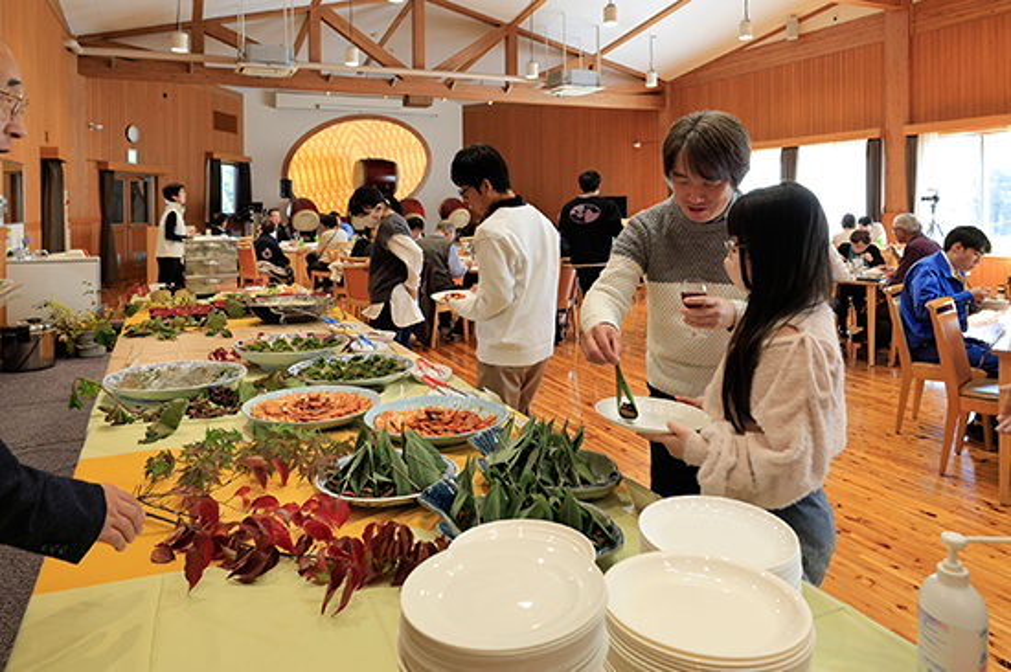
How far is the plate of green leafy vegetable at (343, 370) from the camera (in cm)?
228.2
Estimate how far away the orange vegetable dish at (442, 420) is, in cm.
169.5
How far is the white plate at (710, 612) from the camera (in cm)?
76.6
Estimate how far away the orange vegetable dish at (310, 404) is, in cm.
185.4
